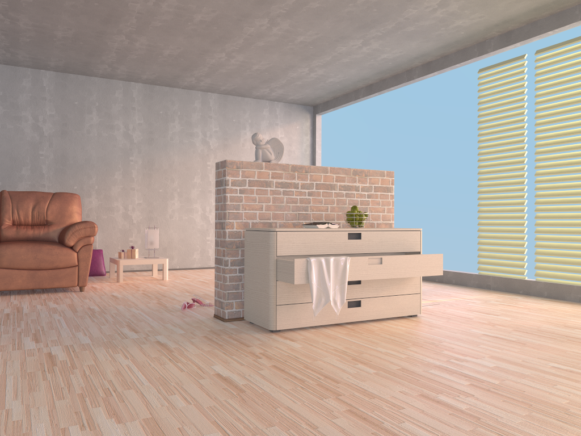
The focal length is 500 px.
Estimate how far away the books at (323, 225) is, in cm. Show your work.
Opposite edges: (303, 225), (339, 225)
Actual span ≈ 23.9 cm
Span in the image = 339 - 303 = 36 px
Distance = focal length × actual span / span in the image = 500 × 23.9 / 36 = 331.9 cm
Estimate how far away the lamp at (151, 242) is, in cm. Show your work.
Opposite edges: (152, 227), (152, 257)
Actual span ≈ 34.5 cm
Span in the image = 257 - 227 = 30 px
Distance = focal length × actual span / span in the image = 500 × 34.5 / 30 = 575.0 cm
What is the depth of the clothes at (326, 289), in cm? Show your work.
Opposite edges: (336, 256), (337, 315)
Actual span ≈ 34.1 cm
Span in the image = √((337 - 336)² + (315 - 256)²) = 59 px
Distance = focal length × actual span / span in the image = 500 × 34.1 / 59 = 289.0 cm
